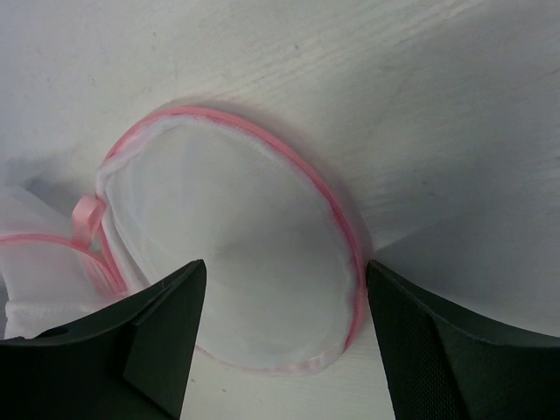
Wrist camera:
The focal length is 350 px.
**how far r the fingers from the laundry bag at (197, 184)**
That's about 58 mm.

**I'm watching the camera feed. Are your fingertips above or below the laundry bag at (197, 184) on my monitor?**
The fingertips appear below the laundry bag at (197, 184) in the picture.

